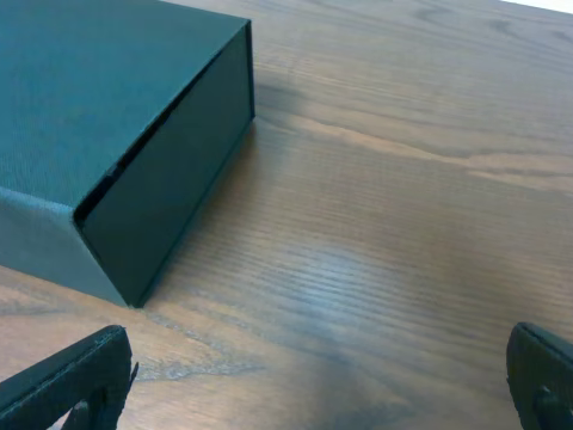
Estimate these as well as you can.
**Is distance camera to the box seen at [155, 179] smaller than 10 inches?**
yes

